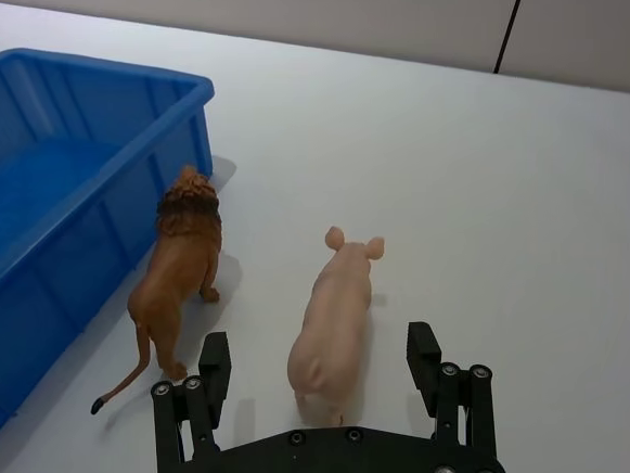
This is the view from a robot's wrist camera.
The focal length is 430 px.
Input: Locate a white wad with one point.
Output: White wad not found
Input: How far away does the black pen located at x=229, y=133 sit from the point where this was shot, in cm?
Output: Not in this picture
Input: Does this frame include the lion?
Output: Yes
Input: Locate the tabletop and estimate the distance from the camera (cm).
Output: x=525, y=177, 32.4cm
Input: Please report the distance between the lens and the box located at x=102, y=73. In cm, please.
Output: 30.0
